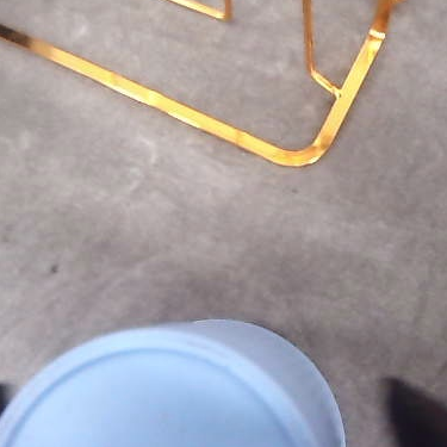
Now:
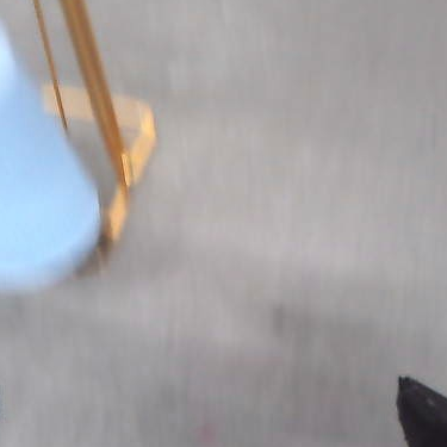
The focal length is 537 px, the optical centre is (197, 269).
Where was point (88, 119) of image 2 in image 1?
out of view
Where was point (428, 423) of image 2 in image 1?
on the gripper
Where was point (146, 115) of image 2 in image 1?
out of view
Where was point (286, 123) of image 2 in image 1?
out of view
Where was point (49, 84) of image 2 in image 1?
out of view
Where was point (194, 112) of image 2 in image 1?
out of view
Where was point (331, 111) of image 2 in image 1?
out of view
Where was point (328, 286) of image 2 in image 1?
out of view
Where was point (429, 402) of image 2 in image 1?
on the gripper
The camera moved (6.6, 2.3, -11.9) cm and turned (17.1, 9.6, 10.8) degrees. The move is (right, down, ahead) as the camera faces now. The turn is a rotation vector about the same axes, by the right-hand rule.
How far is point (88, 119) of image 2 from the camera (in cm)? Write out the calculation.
Match in image 1: out of view, so can't triangulate
Estimated depth ≈ 37.9 cm
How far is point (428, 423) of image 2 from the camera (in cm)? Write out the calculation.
Match in image 1: it moves with the camera, so can't triangulate
Estimated depth ≈ 10.1 cm
